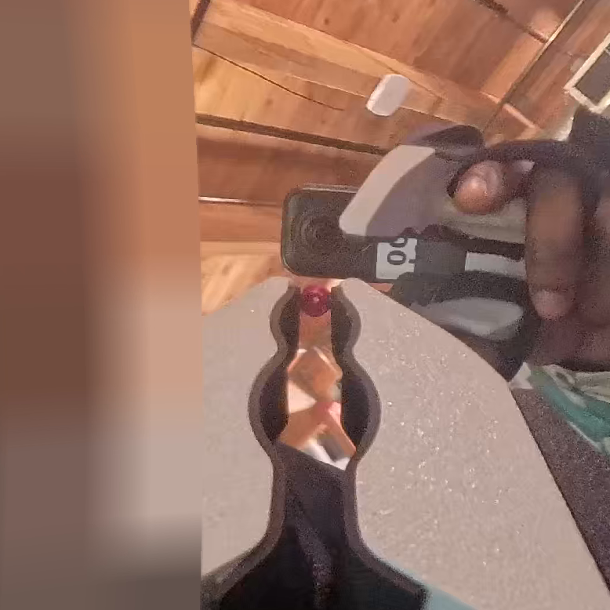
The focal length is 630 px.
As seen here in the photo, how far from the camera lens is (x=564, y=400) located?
0.888ft

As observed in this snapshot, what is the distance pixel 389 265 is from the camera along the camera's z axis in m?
0.303

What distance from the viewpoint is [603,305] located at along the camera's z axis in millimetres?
204

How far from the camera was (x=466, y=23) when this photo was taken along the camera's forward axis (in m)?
4.257

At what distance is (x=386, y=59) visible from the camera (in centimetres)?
404.4

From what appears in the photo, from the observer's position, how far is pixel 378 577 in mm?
68
